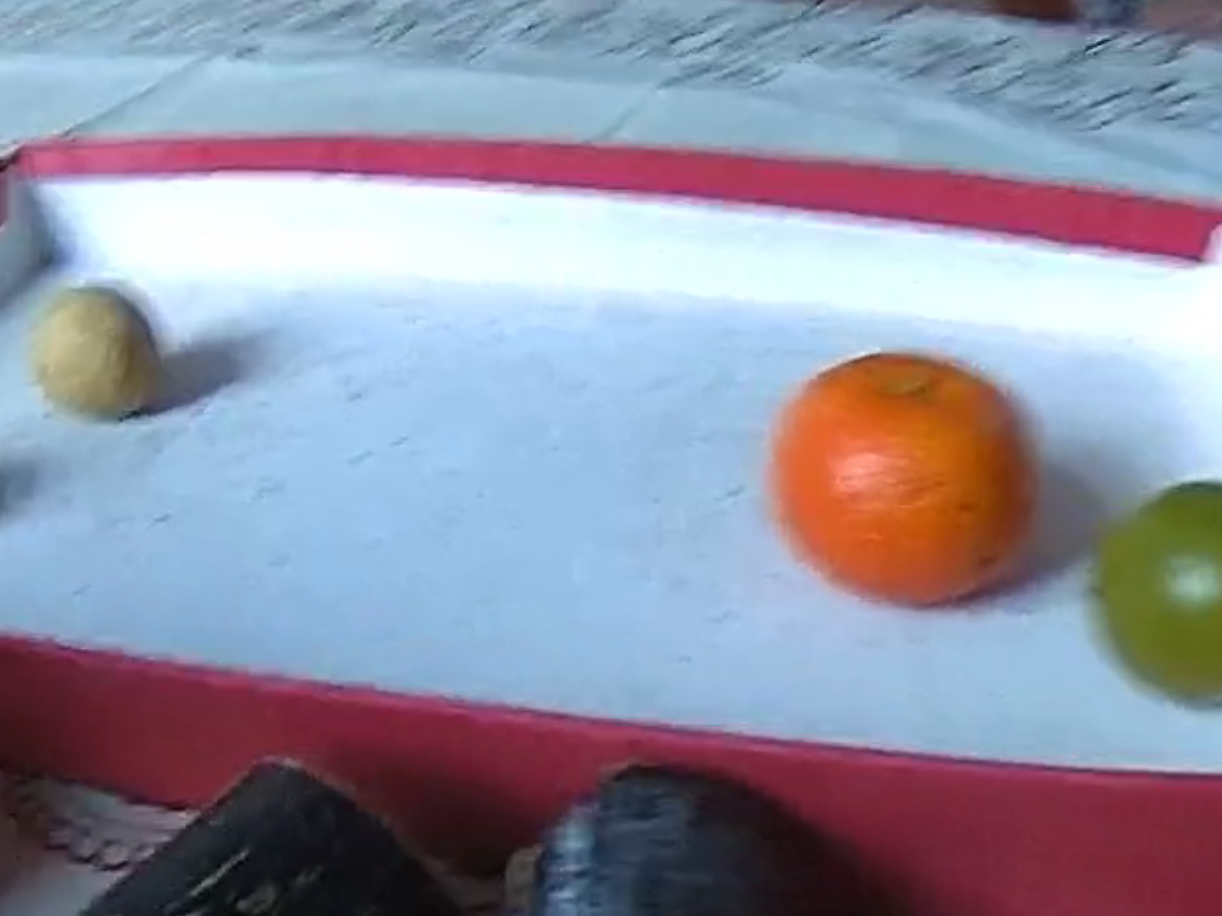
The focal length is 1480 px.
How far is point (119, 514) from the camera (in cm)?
25.8
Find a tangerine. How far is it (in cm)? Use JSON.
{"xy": [899, 458], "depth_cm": 22.2}
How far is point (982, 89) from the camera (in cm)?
50.8
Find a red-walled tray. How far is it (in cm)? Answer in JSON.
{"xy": [437, 532], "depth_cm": 25.4}
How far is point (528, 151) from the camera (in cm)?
32.9
